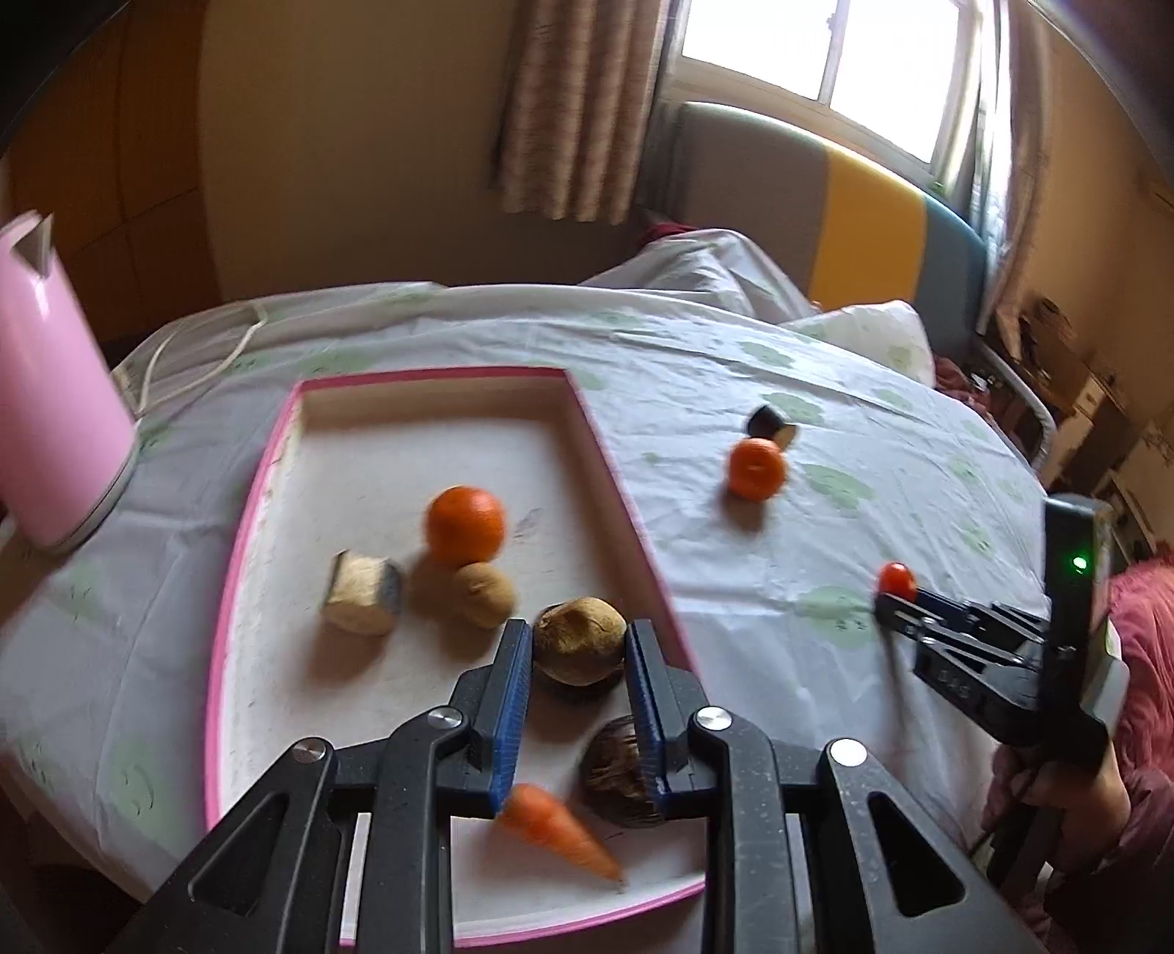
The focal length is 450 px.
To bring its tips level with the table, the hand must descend 69 mm.
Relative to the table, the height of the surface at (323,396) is 22 mm.
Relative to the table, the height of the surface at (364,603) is 35 mm.
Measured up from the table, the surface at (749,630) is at 0 mm.
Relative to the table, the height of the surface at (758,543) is 0 mm.
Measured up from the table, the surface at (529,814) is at 27 mm.
